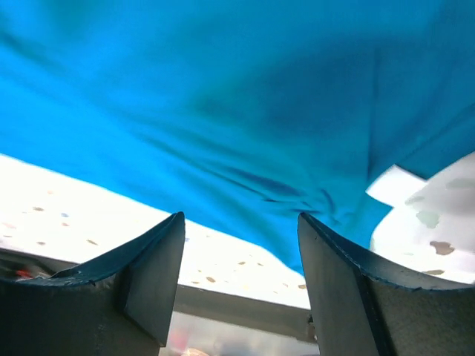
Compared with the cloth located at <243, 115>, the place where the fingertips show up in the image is lower.
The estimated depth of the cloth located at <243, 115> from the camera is 156 mm.
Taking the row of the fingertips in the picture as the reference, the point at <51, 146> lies above it.
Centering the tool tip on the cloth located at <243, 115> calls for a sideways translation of 1 mm to the right.
